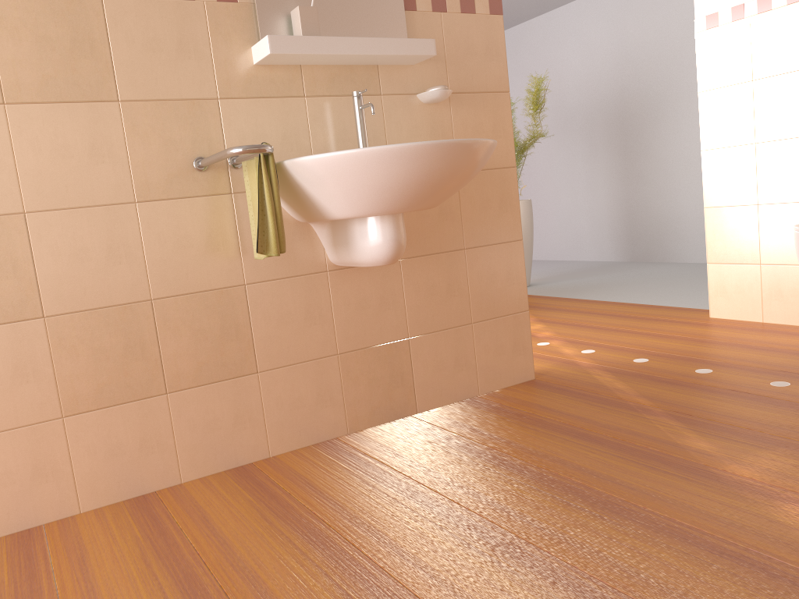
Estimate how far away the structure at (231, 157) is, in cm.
183.2
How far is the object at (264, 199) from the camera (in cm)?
187.4
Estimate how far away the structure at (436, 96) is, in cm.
228.4
